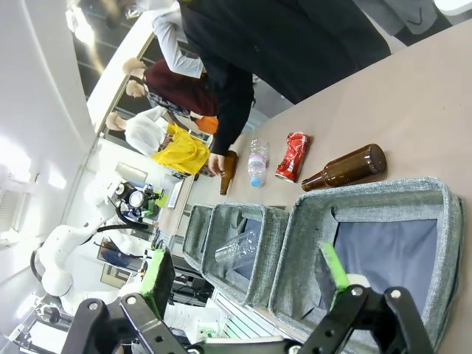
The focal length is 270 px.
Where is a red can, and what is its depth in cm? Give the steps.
Pixel: (293, 155)
Opposite edges: (285, 180), (301, 133)
Size in the image = √((301 − 285)² + (180 − 133)²) = 50 px
Physical size ≈ 12.3 cm
Distance = focal length × physical size / size in the image = 270 × 12.3 / 50 = 66.4 cm
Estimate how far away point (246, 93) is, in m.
0.918
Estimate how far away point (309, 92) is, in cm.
76.2
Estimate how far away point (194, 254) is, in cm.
101.6
